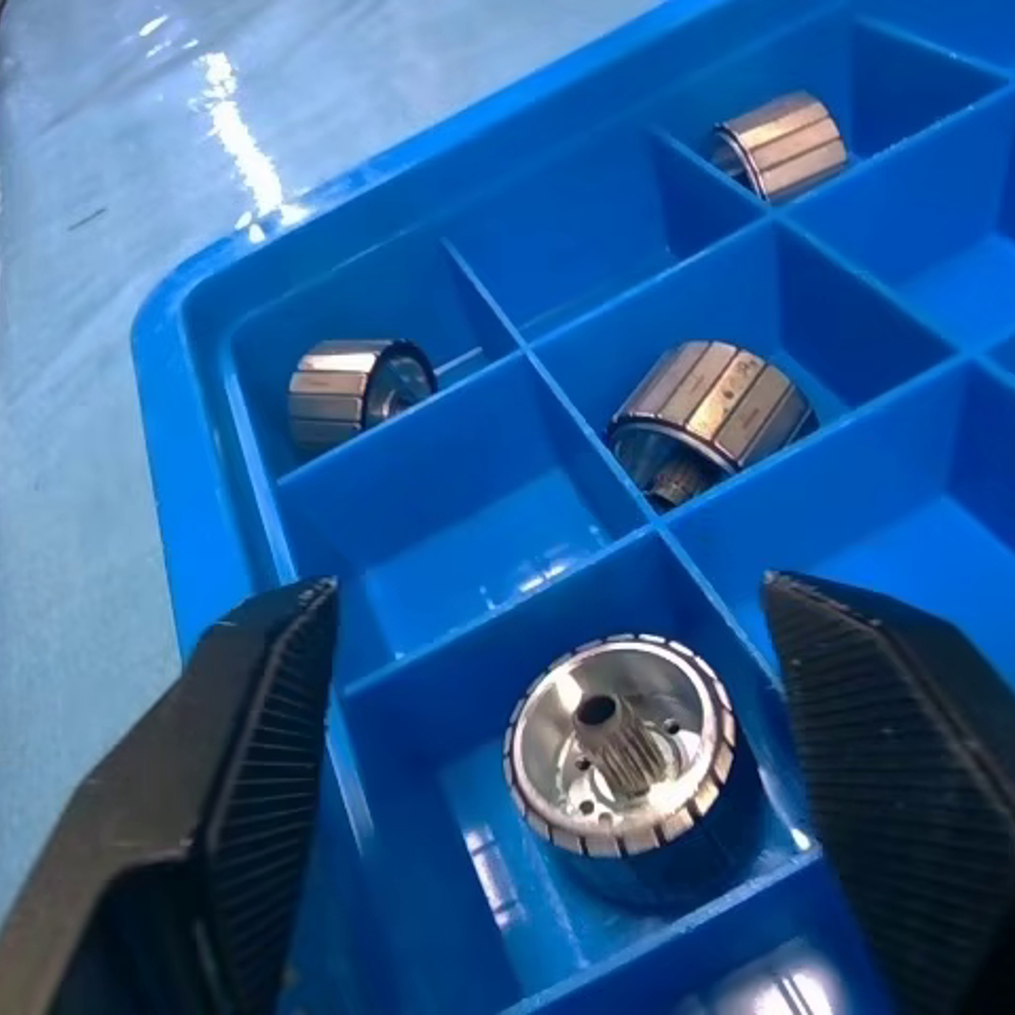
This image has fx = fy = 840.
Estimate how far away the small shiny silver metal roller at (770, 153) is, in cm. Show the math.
Real size ≈ 2.5 cm
Edges: (728, 172), (837, 125)
Apparent size = √((837 - 728)² + (172 - 125)²) = 119 px
Distance = focal length × real size / apparent size = 840 × 2.5 / 119 = 17.6 cm
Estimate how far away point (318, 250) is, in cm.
18.0
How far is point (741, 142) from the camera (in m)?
0.182
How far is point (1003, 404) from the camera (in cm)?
13.0
